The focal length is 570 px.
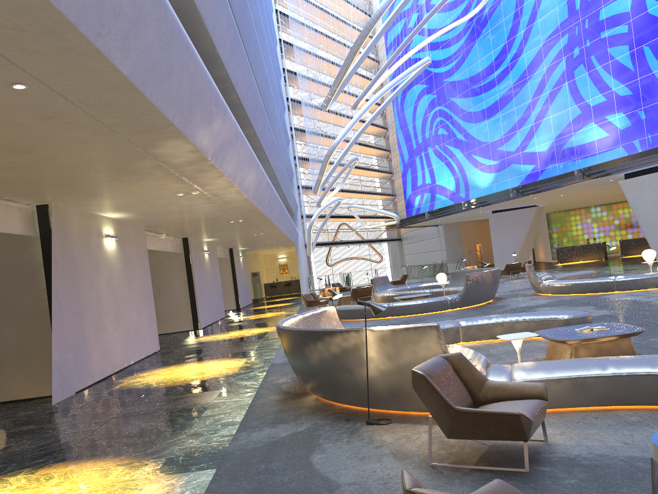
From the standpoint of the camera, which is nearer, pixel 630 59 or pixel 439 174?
pixel 630 59

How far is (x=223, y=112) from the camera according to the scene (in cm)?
827

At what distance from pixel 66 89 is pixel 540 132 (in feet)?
98.0

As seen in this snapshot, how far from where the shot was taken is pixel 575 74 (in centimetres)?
2793

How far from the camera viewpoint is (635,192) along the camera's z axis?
25.4 metres

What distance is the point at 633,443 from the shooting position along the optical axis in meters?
4.46

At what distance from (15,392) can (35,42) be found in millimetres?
8184

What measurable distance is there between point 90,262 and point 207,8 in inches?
218

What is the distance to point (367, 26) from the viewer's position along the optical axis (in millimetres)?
19909

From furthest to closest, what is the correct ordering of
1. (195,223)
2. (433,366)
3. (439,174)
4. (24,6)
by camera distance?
1. (439,174)
2. (195,223)
3. (433,366)
4. (24,6)

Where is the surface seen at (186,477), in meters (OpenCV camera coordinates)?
(-1.26, 1.86, 5.01)

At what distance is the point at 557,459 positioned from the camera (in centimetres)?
433

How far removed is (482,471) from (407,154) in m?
43.0

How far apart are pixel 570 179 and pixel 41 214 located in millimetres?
24939

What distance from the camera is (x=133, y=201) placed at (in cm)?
1130

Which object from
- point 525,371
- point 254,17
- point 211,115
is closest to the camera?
point 525,371

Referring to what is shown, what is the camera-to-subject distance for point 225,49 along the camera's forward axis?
11255 mm

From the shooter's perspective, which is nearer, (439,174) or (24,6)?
(24,6)

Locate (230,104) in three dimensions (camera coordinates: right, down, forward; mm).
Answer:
(-2868, -4705, 16560)

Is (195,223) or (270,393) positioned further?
(195,223)

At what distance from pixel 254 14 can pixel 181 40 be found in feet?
56.8

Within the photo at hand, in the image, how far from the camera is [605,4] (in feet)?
84.4

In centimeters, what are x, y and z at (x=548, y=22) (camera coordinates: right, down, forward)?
(1126, -1252, 2922)
